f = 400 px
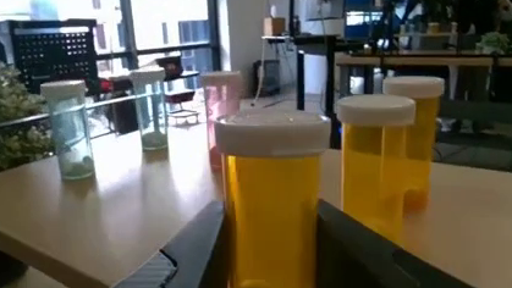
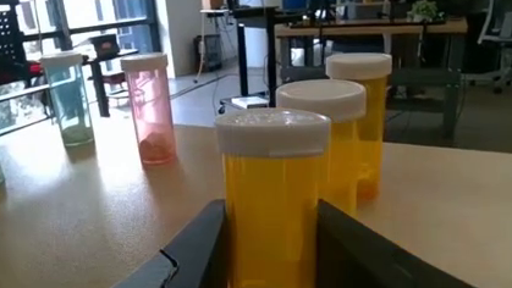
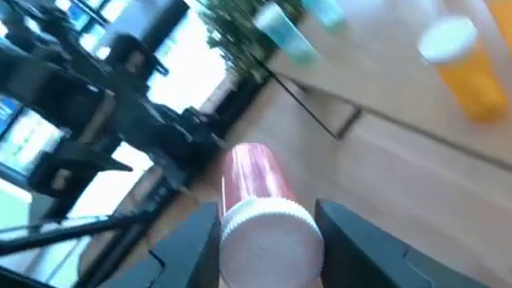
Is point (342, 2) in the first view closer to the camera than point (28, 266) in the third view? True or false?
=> false
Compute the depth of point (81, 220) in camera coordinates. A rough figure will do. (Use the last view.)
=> 0.7m
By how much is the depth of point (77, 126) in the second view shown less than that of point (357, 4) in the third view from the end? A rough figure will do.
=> 4.4m
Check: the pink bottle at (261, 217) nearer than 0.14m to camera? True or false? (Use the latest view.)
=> true
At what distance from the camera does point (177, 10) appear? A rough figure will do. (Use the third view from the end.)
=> 4.3m
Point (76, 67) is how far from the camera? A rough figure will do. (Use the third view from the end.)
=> 2.1m
